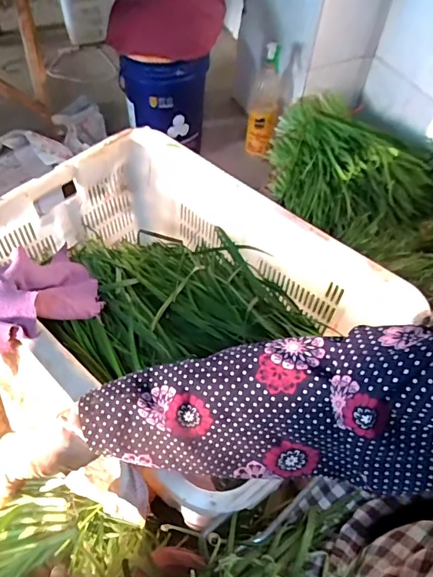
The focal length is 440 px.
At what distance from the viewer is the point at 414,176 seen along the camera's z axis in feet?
4.90

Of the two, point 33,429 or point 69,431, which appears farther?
point 33,429

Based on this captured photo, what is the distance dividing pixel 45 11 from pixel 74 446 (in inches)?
106.13

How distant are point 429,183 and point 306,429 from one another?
1.36 m

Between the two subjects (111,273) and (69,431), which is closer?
(69,431)

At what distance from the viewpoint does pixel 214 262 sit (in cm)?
93.6

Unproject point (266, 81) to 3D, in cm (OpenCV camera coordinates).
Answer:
(14.2, -63.8, 168.8)

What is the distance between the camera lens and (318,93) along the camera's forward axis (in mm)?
1745

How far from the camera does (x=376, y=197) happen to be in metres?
1.47

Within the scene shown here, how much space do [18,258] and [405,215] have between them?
1.21 meters

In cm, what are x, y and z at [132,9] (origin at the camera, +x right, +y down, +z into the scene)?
(-26.6, -78.1, 149.9)

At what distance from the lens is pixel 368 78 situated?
1825 millimetres

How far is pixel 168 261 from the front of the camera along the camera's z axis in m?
0.93

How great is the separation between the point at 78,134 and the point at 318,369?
171.3cm

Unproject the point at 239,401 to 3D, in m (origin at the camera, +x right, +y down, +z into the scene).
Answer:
(0.017, 0.092, 0.338)

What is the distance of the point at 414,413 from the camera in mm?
292

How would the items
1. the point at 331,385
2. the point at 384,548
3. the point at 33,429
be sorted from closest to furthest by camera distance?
1. the point at 331,385
2. the point at 384,548
3. the point at 33,429

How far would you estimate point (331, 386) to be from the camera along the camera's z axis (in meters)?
0.32

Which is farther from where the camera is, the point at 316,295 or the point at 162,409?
the point at 316,295

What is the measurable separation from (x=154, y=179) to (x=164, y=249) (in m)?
0.15

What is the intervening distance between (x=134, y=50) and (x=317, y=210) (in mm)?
744

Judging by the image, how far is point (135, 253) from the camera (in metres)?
0.97

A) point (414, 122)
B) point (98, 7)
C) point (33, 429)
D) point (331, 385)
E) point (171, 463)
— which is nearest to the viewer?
point (331, 385)
